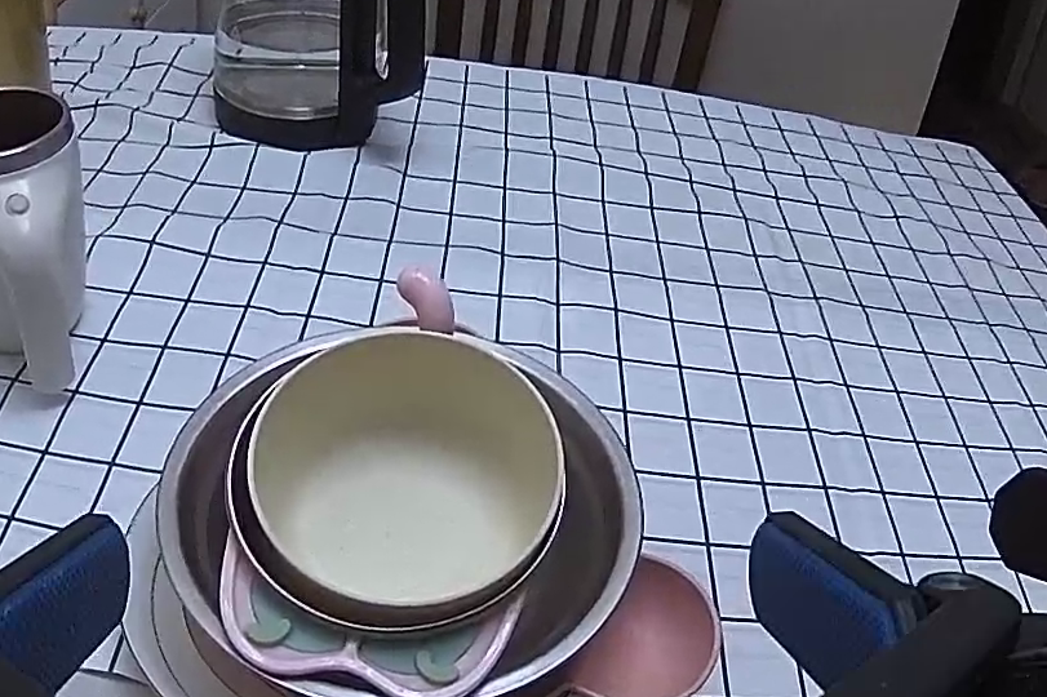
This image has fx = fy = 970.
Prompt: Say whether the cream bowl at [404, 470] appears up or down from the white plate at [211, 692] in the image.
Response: up

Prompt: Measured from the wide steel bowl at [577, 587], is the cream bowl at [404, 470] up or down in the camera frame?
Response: up

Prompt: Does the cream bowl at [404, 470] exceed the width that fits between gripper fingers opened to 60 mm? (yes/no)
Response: Yes.

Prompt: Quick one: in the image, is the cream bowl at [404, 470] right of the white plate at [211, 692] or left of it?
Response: right

